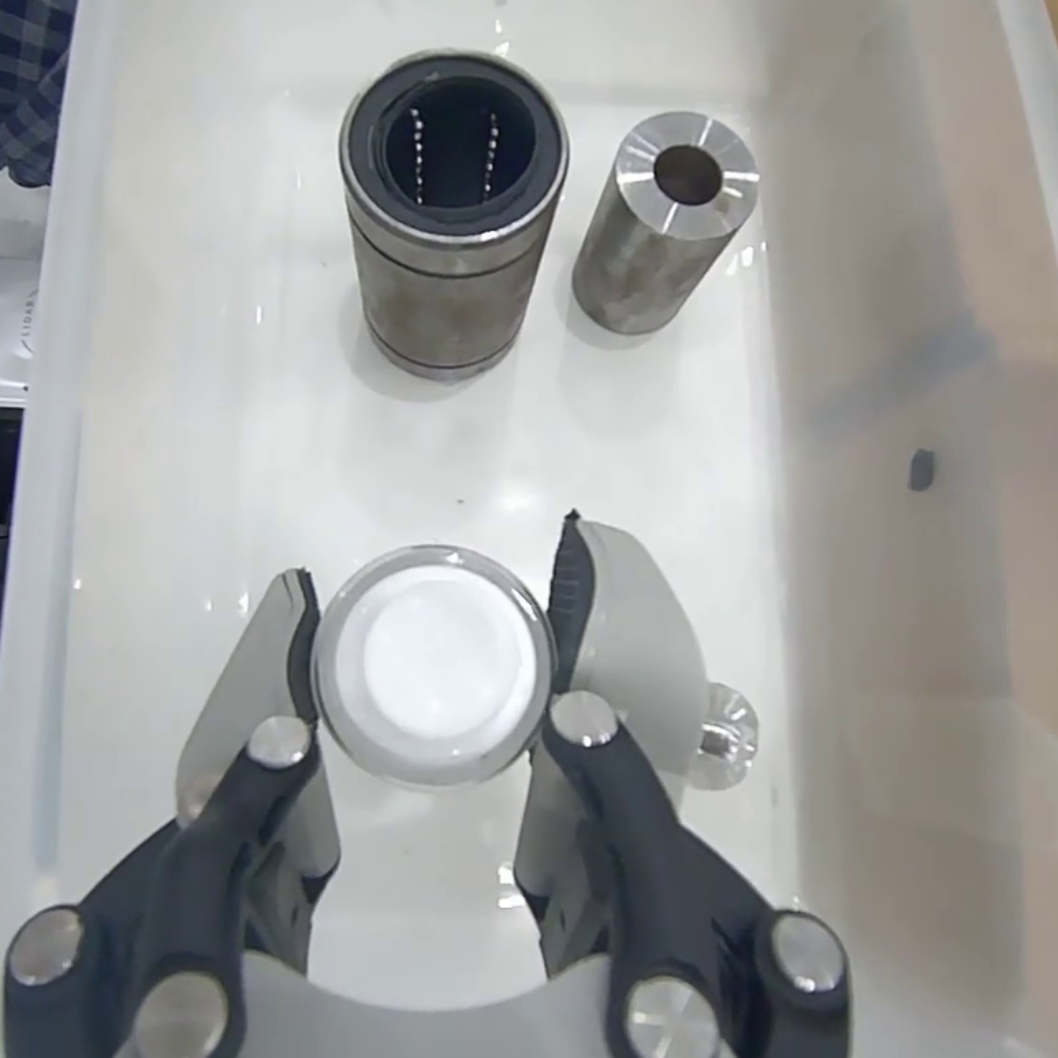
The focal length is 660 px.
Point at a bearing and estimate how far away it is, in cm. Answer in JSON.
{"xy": [453, 250], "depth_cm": 14.3}
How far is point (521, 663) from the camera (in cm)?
10.4
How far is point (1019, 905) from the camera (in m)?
0.123
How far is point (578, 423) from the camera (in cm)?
21.0
